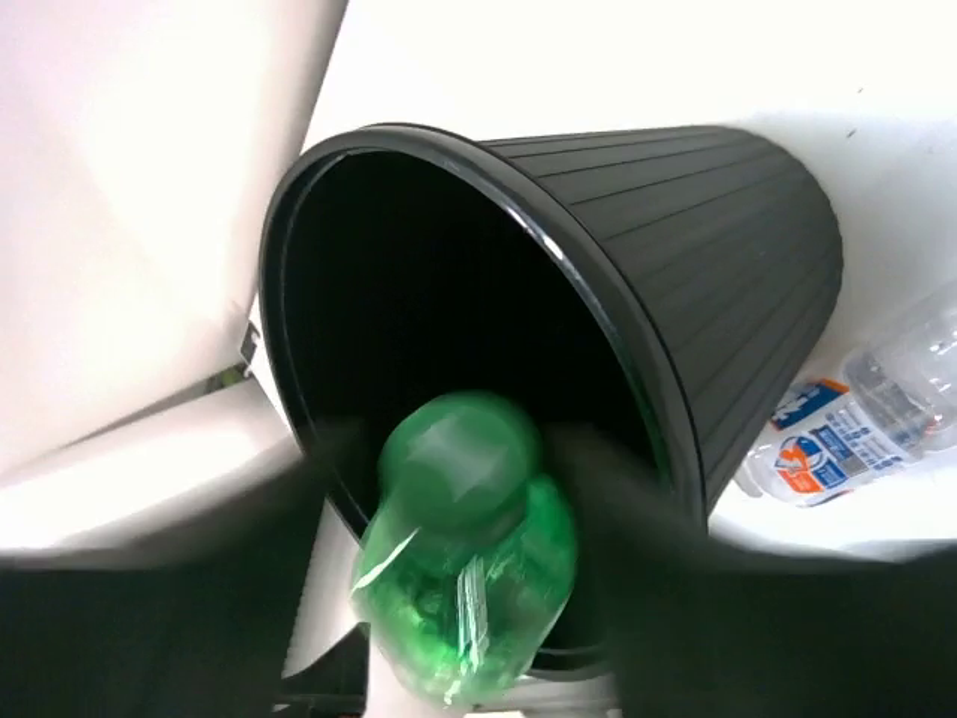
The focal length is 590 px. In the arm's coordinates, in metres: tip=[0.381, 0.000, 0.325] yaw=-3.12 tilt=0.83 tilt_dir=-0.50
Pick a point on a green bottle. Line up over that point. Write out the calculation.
Green bottle: at (464, 579)
Spot straight below the gripper: (821, 218)
Error right in the picture ≈ 0.015 m (measured in the arm's xy plane; from this camera angle, the point appears left of the landing spot)
Error up in the picture ≈ -0.031 m
Picture right, in the arm's axes = (cos(yaw), sin(yaw)) = (cos(-3.12), sin(-3.12)) = (-1.000, -0.022)
Picture up, in the arm's axes = (-sin(yaw), cos(yaw)) = (0.022, -1.000)
Move = error right × picture right + error up × picture up = 0.015 × (-1.000, -0.022) + (-0.031) × (0.022, -1.000) = (-0.016, 0.031) m
Target = tip + move = (0.381, 0.000) + (-0.016, 0.031) = (0.365, 0.031) m
Distance to move = √((-0.016)² + 0.031²) = 0.035 m
Lined up before the move (within 0.02 m)? 0.035 ≥ 0.02, so no
